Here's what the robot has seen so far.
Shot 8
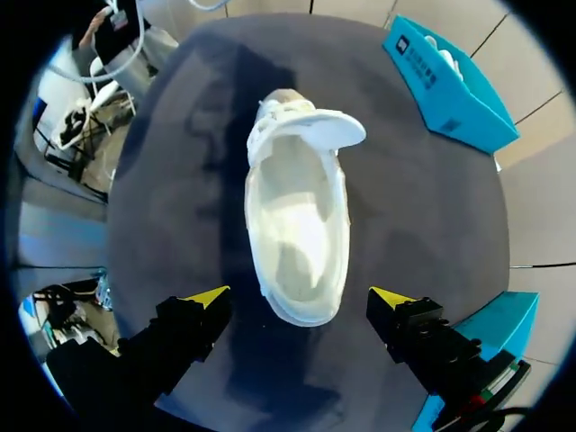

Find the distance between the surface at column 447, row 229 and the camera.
266 mm
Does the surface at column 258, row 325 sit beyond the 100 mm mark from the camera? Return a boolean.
True
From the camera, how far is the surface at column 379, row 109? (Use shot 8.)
292 mm
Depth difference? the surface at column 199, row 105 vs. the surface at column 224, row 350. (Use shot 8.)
54 mm
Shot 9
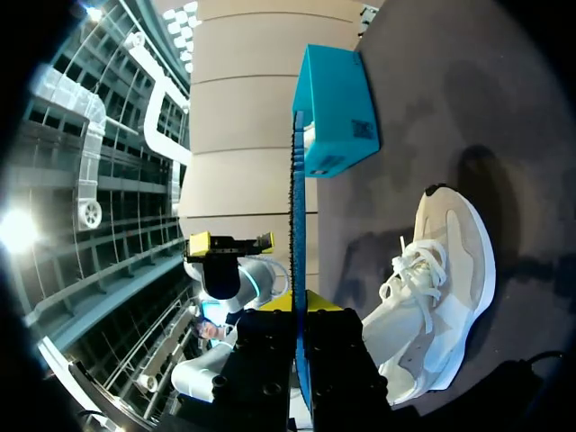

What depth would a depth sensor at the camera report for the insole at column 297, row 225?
96 mm
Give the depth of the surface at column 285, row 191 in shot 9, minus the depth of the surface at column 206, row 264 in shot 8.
1474 mm
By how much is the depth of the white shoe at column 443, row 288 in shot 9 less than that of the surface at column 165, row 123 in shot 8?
117 mm
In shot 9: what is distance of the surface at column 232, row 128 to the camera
1666 mm
